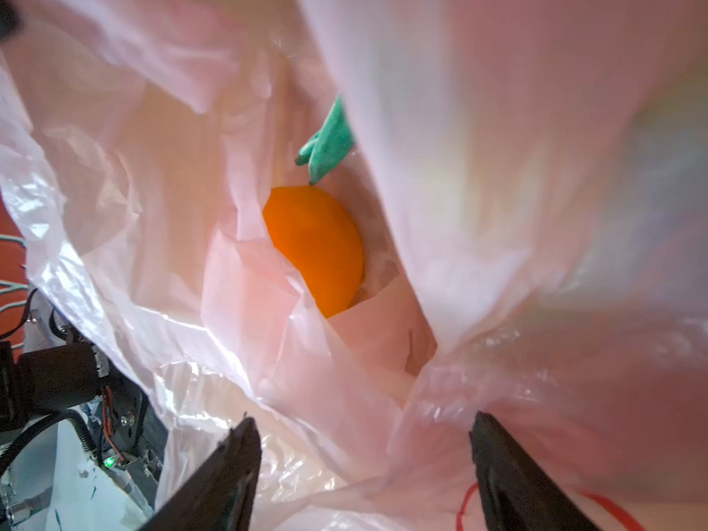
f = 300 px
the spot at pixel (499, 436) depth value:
8.0 cm
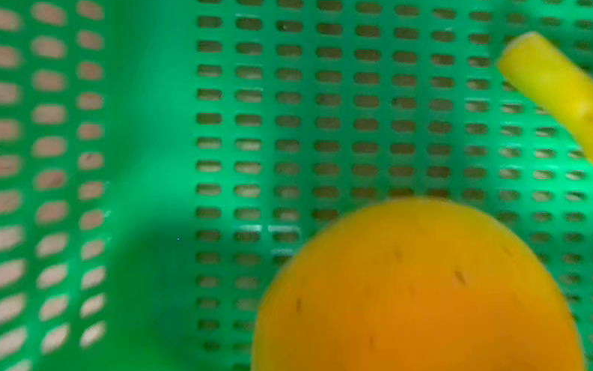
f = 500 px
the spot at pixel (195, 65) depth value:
15.8 cm
